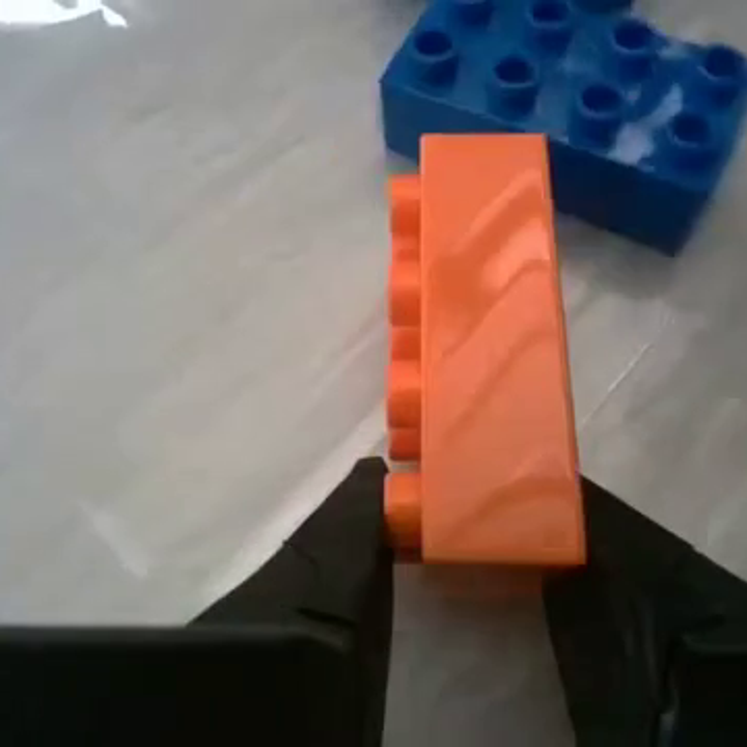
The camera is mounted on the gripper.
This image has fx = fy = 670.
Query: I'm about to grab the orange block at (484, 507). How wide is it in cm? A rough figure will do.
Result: 2
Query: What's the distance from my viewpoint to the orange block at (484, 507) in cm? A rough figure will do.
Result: 8
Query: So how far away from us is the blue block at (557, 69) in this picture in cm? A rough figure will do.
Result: 12
